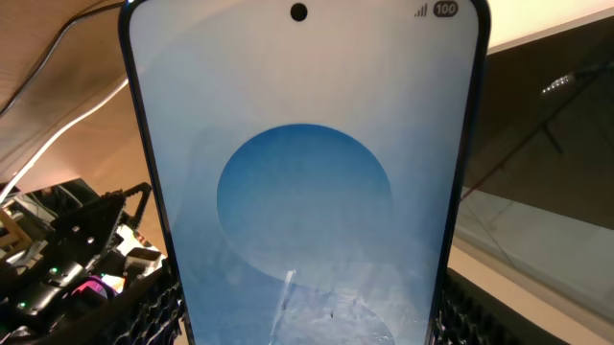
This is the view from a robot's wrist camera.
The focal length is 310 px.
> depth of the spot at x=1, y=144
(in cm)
44
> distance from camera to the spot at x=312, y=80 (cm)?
7
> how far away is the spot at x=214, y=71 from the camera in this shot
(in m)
0.07
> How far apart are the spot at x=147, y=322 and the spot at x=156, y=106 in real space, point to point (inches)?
2
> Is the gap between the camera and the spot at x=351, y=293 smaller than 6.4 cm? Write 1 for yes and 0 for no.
0
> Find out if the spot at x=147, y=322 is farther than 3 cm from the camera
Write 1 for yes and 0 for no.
1
